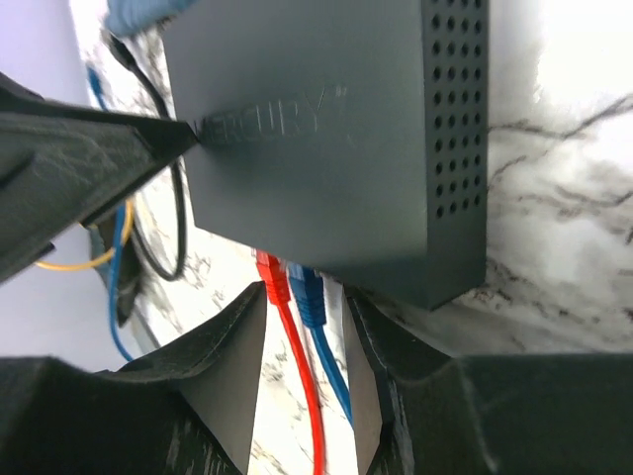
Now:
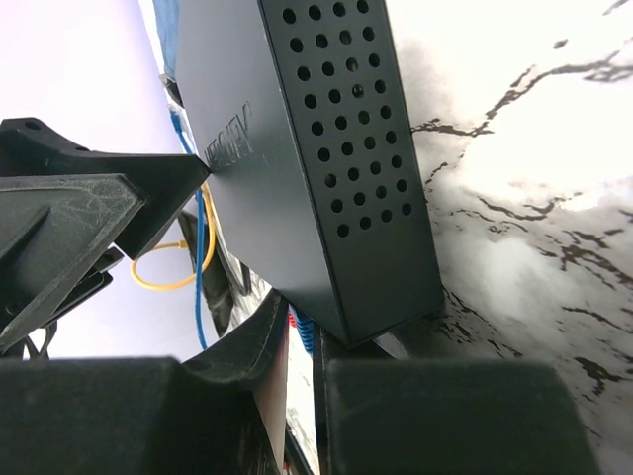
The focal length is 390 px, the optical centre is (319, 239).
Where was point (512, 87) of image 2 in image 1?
[616, 104]
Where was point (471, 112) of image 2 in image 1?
[566, 117]
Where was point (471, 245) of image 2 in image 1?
[535, 225]
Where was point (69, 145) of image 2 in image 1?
[18, 88]
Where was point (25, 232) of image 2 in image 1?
[2, 174]
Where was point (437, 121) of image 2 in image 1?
[526, 121]
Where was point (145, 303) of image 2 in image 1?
[26, 286]
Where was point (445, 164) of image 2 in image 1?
[524, 158]
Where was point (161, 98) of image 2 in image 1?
[73, 54]
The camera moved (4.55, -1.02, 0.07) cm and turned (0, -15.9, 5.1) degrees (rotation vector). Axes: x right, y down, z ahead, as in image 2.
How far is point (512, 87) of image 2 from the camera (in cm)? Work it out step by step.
Match in image 1: (616, 104)
Lens distortion: small
With the camera's turn undone = (616, 104) rotated by (0, 15.9, -5.1) degrees = (820, 21)
Disparity in x = 820 − 512 = 308 px
Pixels from centre = 820 − 319 = 501 px
Depth = (focal length × move right − pixels from centre × move ahead) ÷ disparity = (390 × 4.55 − 501 × 0.07) ÷ 308 = (1774.5 − 35.07) ÷ 308 = 1739.43 ÷ 308 = 5.6 cm
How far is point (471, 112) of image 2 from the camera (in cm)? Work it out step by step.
Match in image 1: (566, 117)
Lens distortion: small
With the camera's turn undone = (566, 117) rotated by (0, 15.9, -5.1) degrees = (739, 52)
Disparity in x = 739 − 471 = 268 px
Pixels from centre = 739 − 319 = 420 px
Depth = (focal length × move right − pixels from centre × move ahead) ÷ disparity = (390 × 4.55 − 420 × 0.07) ÷ 268 = (1774.5 − 29.4) ÷ 268 = 1745.1 ÷ 268 = 6.5 cm
